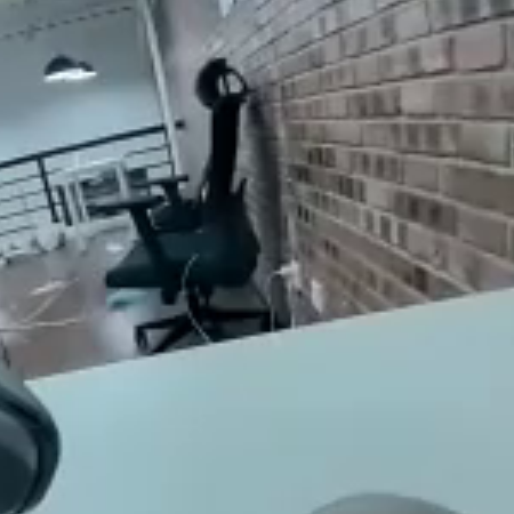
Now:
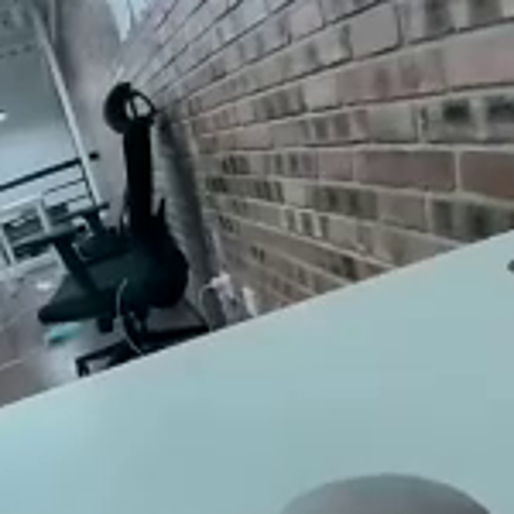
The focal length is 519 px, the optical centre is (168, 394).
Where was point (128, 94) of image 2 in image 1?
[222, 70]
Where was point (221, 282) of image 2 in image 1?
[290, 271]
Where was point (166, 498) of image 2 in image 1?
[213, 488]
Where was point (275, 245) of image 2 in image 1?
[350, 243]
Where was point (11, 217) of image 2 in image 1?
[90, 175]
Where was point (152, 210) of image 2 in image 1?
[231, 189]
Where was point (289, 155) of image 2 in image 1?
[377, 156]
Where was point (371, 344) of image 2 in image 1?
[431, 369]
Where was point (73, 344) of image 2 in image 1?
[135, 310]
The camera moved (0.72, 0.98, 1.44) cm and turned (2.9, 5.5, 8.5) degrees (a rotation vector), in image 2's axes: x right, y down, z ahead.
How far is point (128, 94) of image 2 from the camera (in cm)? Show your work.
In image 1: (222, 70)
Lens distortion: too large to triangulate
Estimated depth ≈ 171.6 cm
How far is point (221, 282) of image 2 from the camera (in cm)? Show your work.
In image 1: (290, 271)
Lens distortion: small
With the camera's turn undone = (290, 271) rotated by (-2.9, -5.5, -8.5) degrees = (221, 288)
Parallax in y = 288 - 282 = 6 px, too small to triangulate
Estimated depth ≈ 182.4 cm
